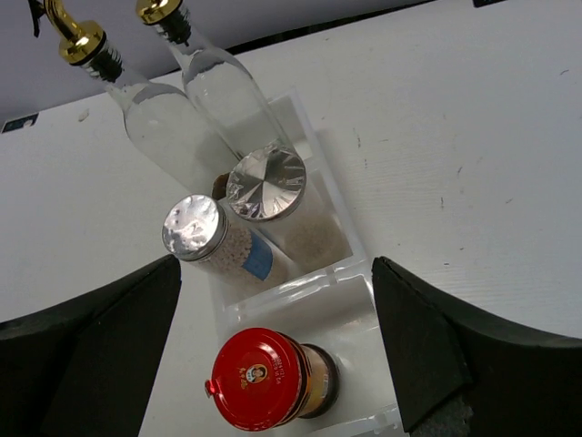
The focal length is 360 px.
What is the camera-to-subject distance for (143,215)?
540 mm

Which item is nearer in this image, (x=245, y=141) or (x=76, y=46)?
(x=76, y=46)

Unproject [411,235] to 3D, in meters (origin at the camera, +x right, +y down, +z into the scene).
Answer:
(0.130, 0.012, 0.384)

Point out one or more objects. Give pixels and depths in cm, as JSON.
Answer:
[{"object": "red-capped brown jar", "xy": [259, 377], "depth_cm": 23.6}]

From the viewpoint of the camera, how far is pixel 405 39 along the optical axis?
0.500 meters

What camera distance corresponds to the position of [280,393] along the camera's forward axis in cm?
23.0

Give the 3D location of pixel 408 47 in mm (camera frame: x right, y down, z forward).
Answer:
(164, -245, 492)

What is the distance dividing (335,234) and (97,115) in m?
0.583

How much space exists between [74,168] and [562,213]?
0.739 metres

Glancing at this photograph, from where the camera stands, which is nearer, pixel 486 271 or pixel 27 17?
pixel 486 271

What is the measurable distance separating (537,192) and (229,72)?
12.62 inches

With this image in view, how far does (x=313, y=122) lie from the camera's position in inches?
19.58

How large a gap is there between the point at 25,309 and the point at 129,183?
0.250 meters

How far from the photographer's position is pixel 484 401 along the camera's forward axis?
6.5 cm

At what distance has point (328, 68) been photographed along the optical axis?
0.529 metres

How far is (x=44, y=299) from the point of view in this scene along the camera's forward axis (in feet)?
1.777

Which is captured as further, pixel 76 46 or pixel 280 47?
pixel 280 47

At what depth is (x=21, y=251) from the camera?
0.609 metres
